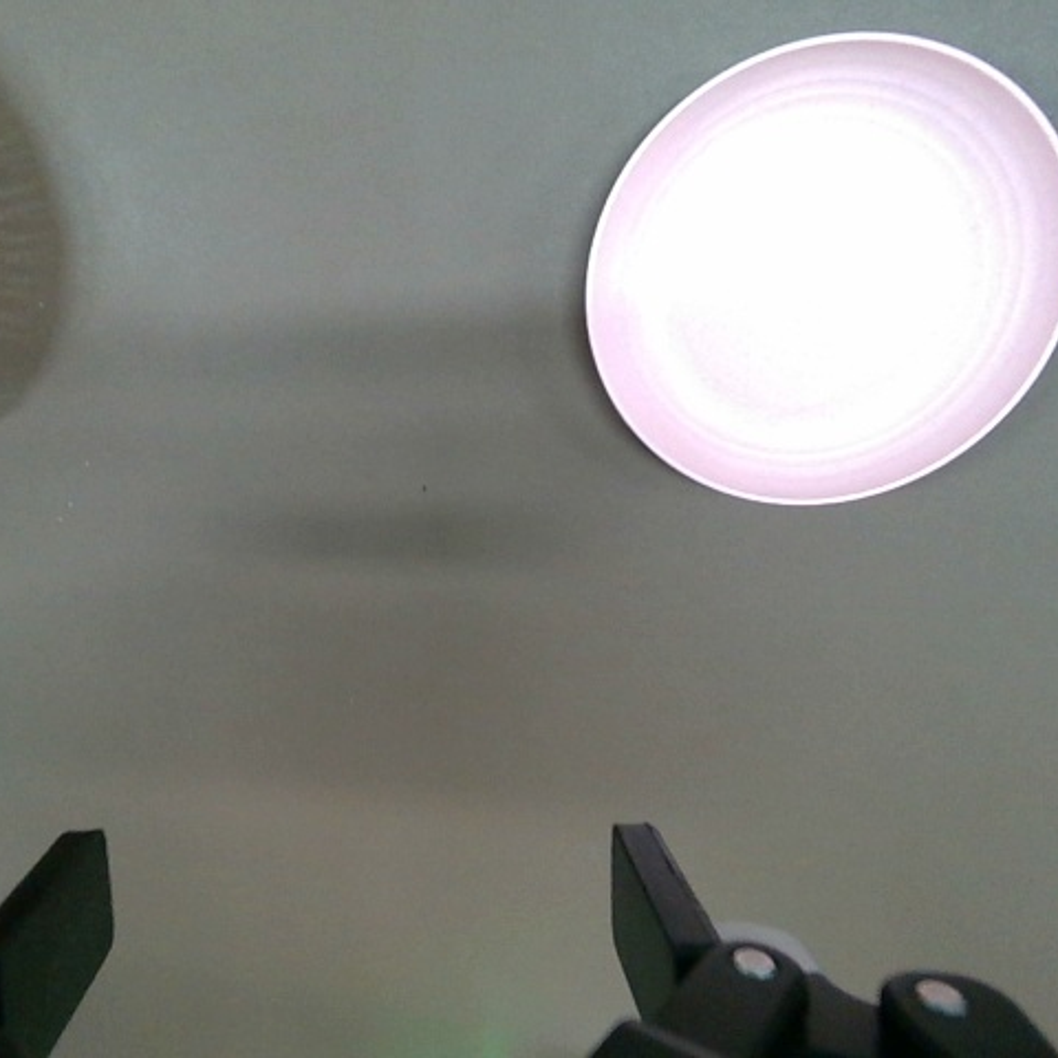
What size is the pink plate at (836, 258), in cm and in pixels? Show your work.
Physical size: about 19.7 cm
Edges: (675, 109), (993, 427)
Apparent size = sqrt((993 - 675)^2 + (427 - 109)^2) = 450 px
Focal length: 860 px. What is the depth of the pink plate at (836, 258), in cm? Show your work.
Distance = focal length * physical size / apparent size = 860 * 19.7 / 450 = 37.6 cm
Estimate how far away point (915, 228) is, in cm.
36.4
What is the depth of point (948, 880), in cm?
46.5
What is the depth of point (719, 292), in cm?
39.2
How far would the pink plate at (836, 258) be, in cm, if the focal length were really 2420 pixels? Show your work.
Distance = focal length * physical size / apparent size = 2420 * 19.7 / 450 = 105.9 cm
